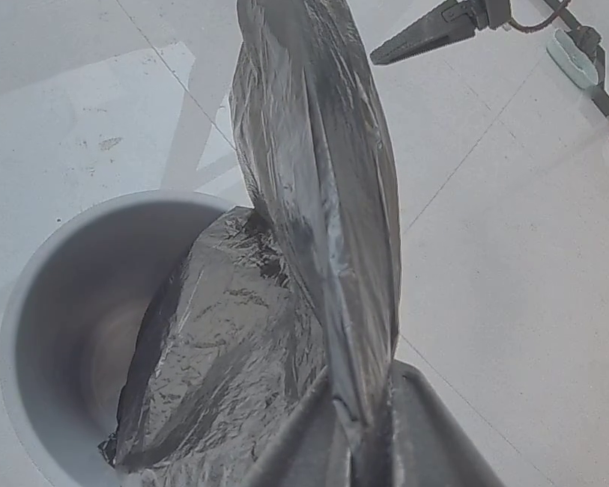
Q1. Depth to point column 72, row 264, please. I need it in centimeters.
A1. 25.5 centimeters

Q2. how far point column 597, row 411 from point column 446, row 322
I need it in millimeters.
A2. 499 millimeters

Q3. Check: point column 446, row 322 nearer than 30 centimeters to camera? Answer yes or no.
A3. no

